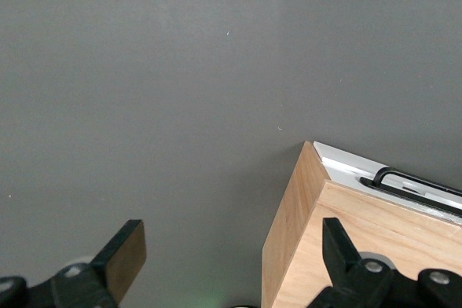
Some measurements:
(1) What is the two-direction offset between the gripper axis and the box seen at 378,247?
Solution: 17.8 cm right, 12.5 cm down
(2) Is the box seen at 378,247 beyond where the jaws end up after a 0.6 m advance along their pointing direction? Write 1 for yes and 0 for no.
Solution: 0
